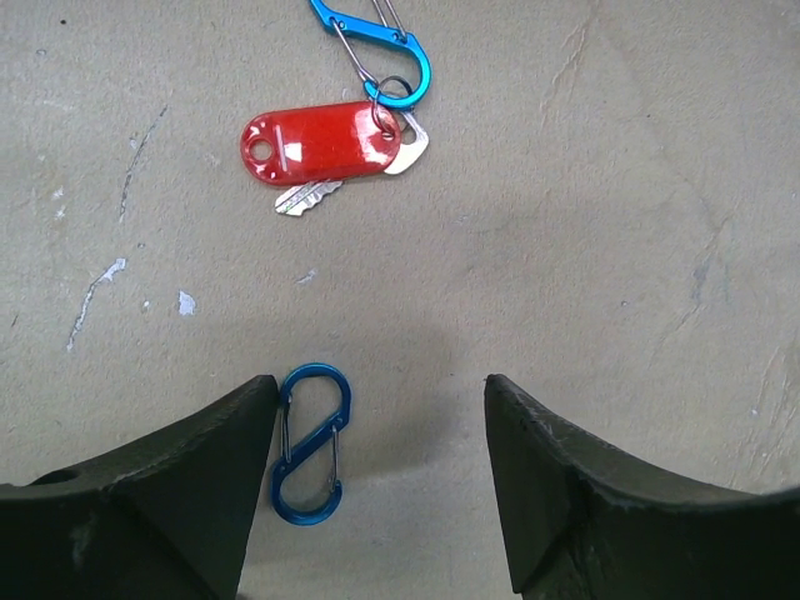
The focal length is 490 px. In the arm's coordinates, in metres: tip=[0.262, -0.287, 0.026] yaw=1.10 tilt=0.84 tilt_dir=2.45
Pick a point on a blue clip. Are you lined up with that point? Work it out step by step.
Blue clip: at (293, 456)
Where the gripper would land if lowered straight down: (371, 379)
Gap right in the image ~ -0.026 m
Gap up in the image ~ -0.023 m
Image right, in the arm's axes = (cos(yaw), sin(yaw)) = (cos(1.10), sin(1.10)) = (0.454, 0.891)
Image up, in the arm's axes = (-sin(yaw), cos(yaw)) = (-0.891, 0.454)
Move = gap right * image right + gap up * image up = -0.026 * (0.454, 0.891) + (-0.023) * (-0.891, 0.454) = (0.009, -0.034) m
Target = tip + move = (0.262, -0.287) + (0.009, -0.034) = (0.271, -0.321) m
Length of the move = sqrt(0.009**2 + (-0.034)**2) = 0.035 m
Lined up (within 0.02 m)? 0.035 >= 0.02, so no
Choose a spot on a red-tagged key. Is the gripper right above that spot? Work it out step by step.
Red-tagged key: at (338, 143)
Where the gripper would land if lowered straight down: (371, 379)
Gap right in the image ~ -0.013 m
Gap up in the image ~ 0.074 m
Image right, in the arm's axes = (cos(yaw), sin(yaw)) = (cos(1.10), sin(1.10)) = (0.454, 0.891)
Image up, in the arm's axes = (-sin(yaw), cos(yaw)) = (-0.891, 0.454)
Move = gap right * image right + gap up * image up = -0.013 * (0.454, 0.891) + 0.074 * (-0.891, 0.454) = (-0.072, 0.022) m
Target = tip + move = (0.262, -0.287) + (-0.072, 0.022) = (0.190, -0.265) m
Length of the move = sqrt((-0.072)**2 + 0.022**2) = 0.075 m
Lined up (within 0.02 m)? 0.075 >= 0.02, so no
